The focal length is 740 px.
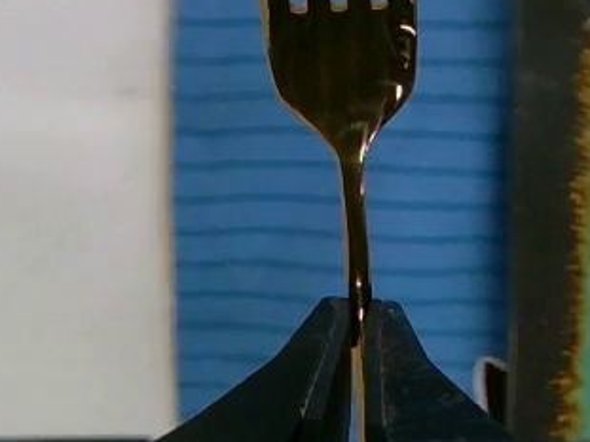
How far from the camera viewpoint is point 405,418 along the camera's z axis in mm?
84

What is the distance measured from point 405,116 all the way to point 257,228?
2.49 inches

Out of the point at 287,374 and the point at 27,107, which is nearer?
the point at 287,374

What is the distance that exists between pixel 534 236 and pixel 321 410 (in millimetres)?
149

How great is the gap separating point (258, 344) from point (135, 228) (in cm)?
6.0

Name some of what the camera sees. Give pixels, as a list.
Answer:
- gold fork [340,52]

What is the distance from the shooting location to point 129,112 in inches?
10.38

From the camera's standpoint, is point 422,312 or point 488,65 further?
point 422,312

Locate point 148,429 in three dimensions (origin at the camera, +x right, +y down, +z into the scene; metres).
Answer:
(-0.055, 0.080, 0.290)

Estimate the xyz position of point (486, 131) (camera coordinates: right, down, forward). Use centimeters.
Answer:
(6.1, -2.8, 23.1)

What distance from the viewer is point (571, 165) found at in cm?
21.5

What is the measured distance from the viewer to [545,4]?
20.3 centimetres

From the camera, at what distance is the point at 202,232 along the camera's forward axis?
0.260 metres

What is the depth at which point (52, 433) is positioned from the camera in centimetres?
30.0

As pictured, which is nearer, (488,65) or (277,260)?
(488,65)

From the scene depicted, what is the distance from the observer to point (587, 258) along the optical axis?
22.2 cm

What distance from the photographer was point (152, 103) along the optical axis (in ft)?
0.856

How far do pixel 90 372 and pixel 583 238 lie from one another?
0.187 meters
